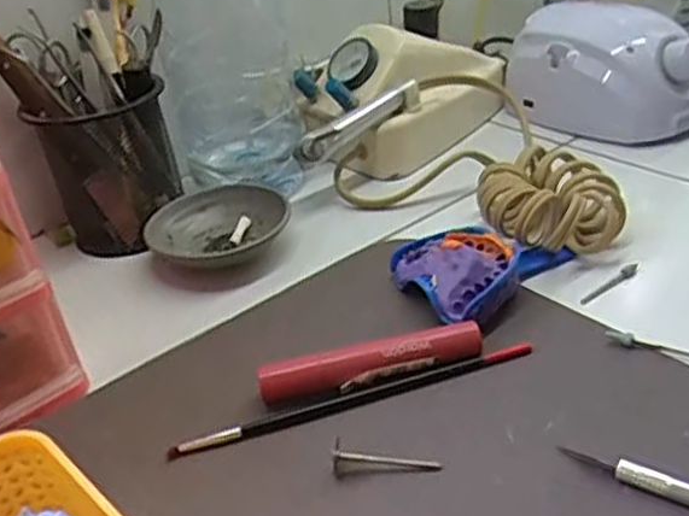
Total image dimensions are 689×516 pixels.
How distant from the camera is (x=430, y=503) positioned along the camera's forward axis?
0.296m

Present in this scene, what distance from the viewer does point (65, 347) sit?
38.2 cm

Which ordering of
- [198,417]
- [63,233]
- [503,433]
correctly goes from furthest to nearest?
[63,233], [198,417], [503,433]

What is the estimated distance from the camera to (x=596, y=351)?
358mm

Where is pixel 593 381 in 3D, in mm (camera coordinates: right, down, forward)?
(114, 57, 340)

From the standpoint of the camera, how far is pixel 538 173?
18.70 inches

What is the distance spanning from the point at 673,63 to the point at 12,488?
0.488 metres

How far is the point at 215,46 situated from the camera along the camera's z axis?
0.498 meters

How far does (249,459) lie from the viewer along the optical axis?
0.327 meters

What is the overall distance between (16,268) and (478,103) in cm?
39.4

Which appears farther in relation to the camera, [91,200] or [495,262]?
[91,200]

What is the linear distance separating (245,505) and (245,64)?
30.8 cm

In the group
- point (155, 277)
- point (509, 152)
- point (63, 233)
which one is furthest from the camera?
point (509, 152)

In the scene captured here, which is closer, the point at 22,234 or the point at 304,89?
the point at 22,234

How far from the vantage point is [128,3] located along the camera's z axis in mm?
491

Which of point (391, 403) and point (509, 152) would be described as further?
point (509, 152)

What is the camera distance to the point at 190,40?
483 mm

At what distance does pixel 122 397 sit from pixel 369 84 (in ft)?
0.938

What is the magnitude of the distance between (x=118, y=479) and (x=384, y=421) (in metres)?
0.117

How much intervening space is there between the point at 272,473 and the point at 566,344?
155 mm

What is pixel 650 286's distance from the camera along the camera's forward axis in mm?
749

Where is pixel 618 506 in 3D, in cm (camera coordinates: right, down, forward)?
(10.4, 9.5, 28.2)

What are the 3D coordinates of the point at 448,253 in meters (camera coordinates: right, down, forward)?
(0.056, -0.002, 0.401)
